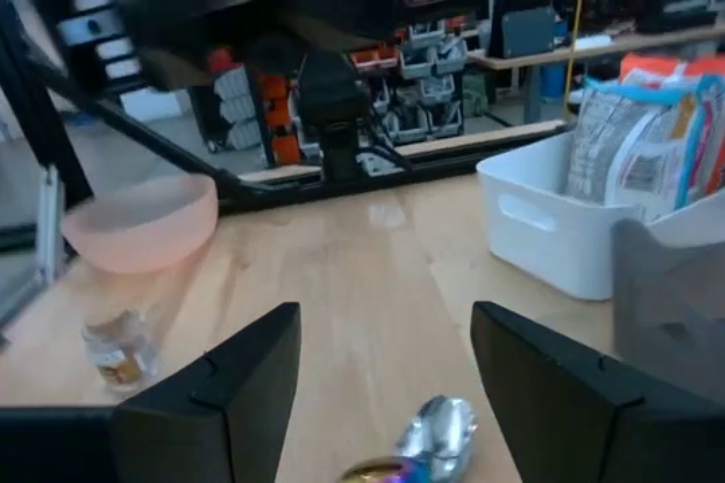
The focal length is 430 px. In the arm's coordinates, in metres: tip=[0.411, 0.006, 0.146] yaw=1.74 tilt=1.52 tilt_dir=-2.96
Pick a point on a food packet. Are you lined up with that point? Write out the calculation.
Food packet: at (643, 125)
Spot straight below the gripper: below the image
Offset right in the image ~ 0.233 m
Offset up in the image ~ 0.269 m
Image right, in the arm's axes = (cos(yaw), sin(yaw)) = (cos(1.74), sin(1.74)) = (-0.168, 0.986)
Image up, in the arm's axes = (-sin(yaw), cos(yaw)) = (-0.986, -0.168)
Move = offset right * image right + offset up * image up = 0.233 * (-0.168, 0.986) + 0.269 * (-0.986, -0.168) = (-0.304, 0.185) m
Target = tip + move = (0.411, 0.006) + (-0.304, 0.185) = (0.107, 0.191) m
Length of the move = sqrt((-0.304)**2 + 0.185**2) = 0.356 m
Lined up (within 0.02 m)? 0.356 >= 0.02, so no
